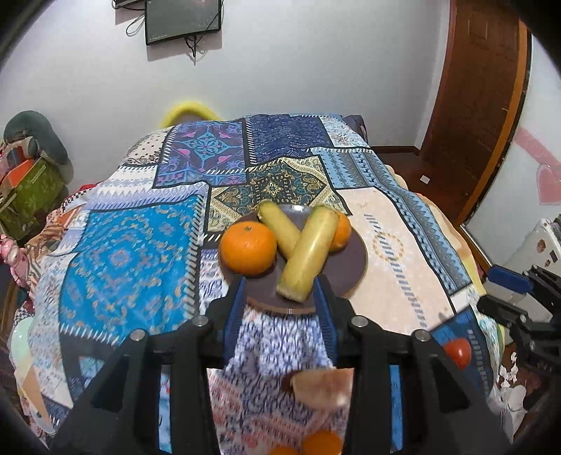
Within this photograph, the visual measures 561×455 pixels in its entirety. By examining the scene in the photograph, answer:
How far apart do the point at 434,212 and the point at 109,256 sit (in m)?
0.58

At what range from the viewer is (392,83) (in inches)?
50.74

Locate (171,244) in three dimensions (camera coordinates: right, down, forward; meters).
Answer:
(-0.159, 0.028, 0.284)

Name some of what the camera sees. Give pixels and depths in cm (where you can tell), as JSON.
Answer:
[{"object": "wooden door", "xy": [473, 104]}, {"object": "dark round plate", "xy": [350, 265], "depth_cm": 26.3}, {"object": "red tomato", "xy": [458, 352]}]

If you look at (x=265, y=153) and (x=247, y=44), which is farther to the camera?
(x=247, y=44)

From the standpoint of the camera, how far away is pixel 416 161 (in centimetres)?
179.7

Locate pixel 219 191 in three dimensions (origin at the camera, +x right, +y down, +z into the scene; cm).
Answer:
(-11.7, -6.5, 39.4)

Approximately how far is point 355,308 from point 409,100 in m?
2.02

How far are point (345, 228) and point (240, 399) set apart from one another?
237mm

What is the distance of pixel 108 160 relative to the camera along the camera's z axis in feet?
3.31

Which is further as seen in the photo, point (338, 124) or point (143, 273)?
point (338, 124)

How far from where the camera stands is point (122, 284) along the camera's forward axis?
220 millimetres

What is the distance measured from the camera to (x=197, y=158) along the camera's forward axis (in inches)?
16.93

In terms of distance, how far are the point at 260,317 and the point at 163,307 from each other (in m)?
0.12

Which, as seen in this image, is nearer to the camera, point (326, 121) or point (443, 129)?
point (326, 121)

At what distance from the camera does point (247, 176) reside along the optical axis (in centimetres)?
42.9

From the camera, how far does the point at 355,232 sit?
0.998ft

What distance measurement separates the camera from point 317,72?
111.3 cm
